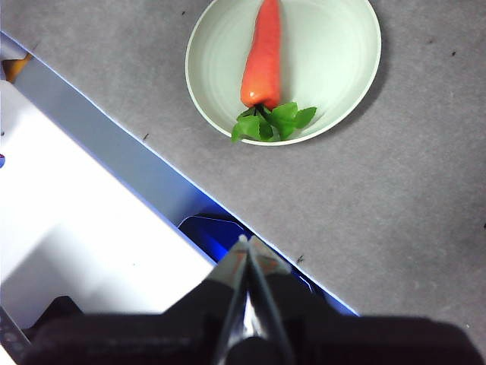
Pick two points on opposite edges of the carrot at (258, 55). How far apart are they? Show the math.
Real size ≈ 3.1 cm
Edges: (248, 55), (279, 55)
Apparent size = 279 − 248 = 31 px
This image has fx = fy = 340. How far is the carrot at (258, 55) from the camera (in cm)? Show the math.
Distance from the camera = focal length × real size / apparent size = 340 × 3.1 / 31 = 34.0 cm
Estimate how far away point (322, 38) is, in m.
0.37
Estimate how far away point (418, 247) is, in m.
0.30
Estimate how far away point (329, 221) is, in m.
0.33
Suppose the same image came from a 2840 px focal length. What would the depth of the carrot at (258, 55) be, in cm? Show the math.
Distance from the camera = focal length × real size / apparent size = 2840 × 3.1 / 31 = 284.0 cm
